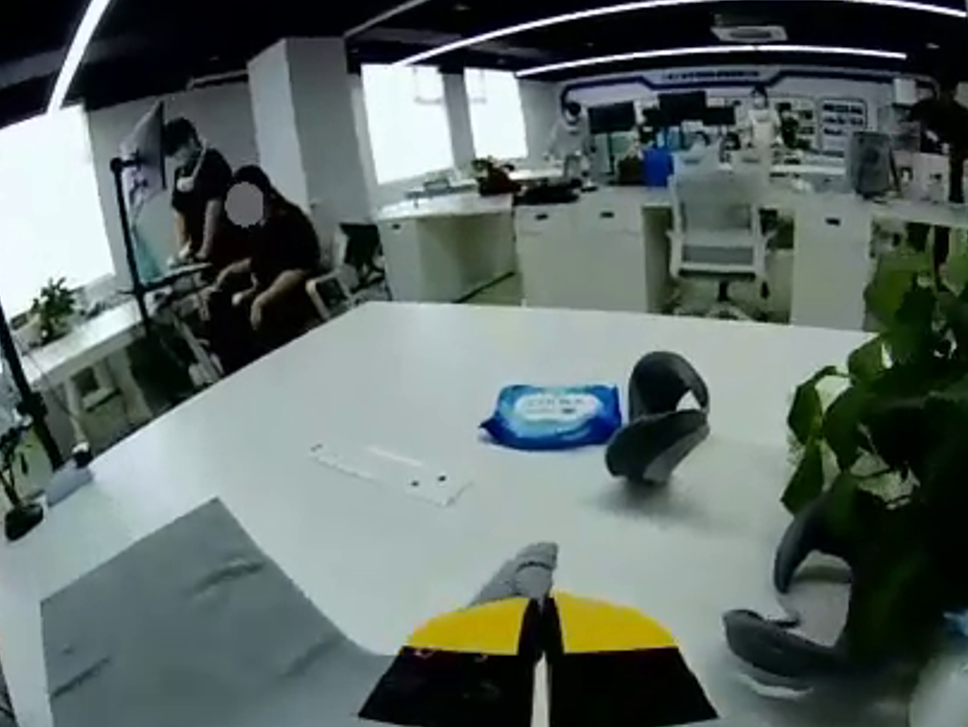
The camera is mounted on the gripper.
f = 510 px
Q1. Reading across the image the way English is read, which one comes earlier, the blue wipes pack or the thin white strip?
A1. the thin white strip

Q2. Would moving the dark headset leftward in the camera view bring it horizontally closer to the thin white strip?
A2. yes

